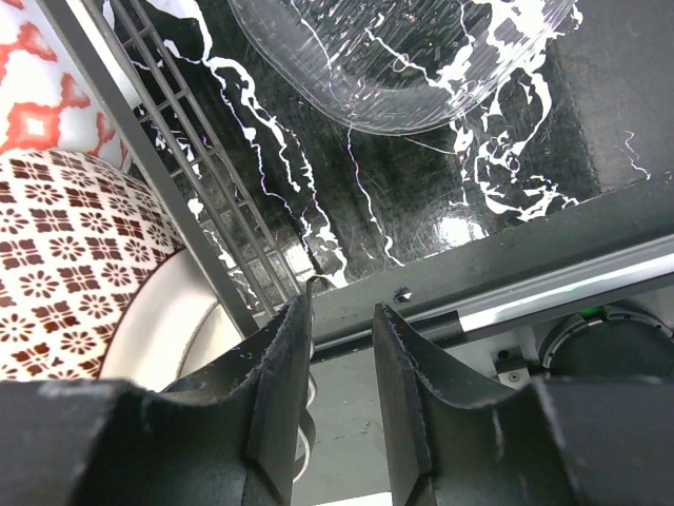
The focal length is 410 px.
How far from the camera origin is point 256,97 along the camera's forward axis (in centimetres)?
21.7

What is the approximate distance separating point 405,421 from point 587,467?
50mm

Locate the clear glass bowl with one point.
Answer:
(399, 53)

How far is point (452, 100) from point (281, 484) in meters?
0.182

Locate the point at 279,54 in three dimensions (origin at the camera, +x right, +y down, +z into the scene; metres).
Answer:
(-0.031, -0.102, 0.206)

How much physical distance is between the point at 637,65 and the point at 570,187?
0.059 meters

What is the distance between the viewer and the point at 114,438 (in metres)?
0.034

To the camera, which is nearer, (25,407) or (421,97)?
(25,407)

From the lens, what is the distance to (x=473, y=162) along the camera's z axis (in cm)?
21.2

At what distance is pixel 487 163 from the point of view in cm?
21.2

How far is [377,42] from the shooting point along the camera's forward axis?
19.9 centimetres

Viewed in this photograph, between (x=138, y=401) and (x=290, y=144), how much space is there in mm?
200

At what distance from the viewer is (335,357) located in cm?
26.8

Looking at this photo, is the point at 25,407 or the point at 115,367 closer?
the point at 25,407

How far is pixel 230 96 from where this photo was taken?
21.9 centimetres

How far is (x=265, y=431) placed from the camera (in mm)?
79

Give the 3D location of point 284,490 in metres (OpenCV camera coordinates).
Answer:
(-0.014, 0.059, 0.103)
